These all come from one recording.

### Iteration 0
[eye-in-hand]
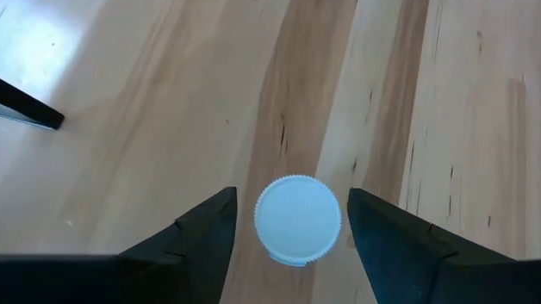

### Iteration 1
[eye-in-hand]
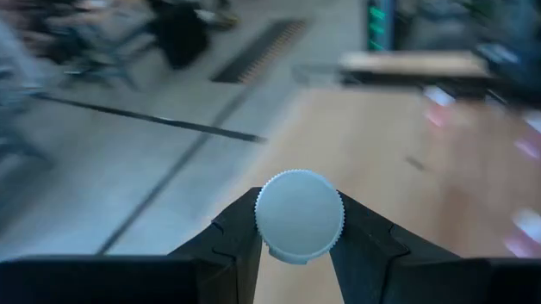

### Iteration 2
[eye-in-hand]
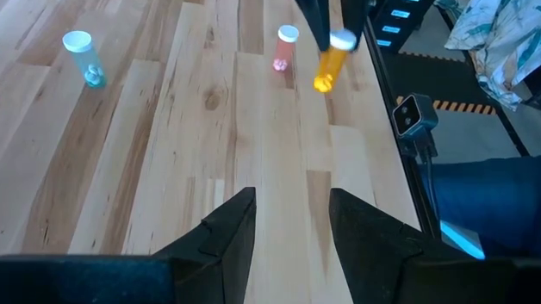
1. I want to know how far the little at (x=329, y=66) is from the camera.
29.2 cm.
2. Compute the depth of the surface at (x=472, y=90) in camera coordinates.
190.1 cm.
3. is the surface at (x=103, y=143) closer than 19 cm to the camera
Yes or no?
No.
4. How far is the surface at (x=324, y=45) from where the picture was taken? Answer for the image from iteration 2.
27.8 cm.
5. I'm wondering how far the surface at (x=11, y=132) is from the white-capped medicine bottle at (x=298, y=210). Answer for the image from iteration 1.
312.1 cm.
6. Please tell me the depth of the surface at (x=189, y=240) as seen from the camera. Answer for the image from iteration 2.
6.4 cm.
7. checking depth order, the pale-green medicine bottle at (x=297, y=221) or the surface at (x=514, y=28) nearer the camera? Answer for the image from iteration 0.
The pale-green medicine bottle at (x=297, y=221).
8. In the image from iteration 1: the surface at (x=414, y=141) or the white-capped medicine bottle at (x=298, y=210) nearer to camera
The white-capped medicine bottle at (x=298, y=210).
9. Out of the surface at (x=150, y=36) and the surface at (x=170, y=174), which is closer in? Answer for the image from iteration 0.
The surface at (x=170, y=174).
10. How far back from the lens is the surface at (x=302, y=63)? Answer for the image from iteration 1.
263.4 cm.
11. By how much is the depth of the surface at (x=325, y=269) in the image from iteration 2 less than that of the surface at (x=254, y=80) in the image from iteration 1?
234.6 cm.
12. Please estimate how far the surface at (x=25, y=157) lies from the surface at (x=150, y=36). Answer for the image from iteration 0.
10.9 cm.
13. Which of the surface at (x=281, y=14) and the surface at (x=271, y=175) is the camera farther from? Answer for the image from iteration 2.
The surface at (x=281, y=14).
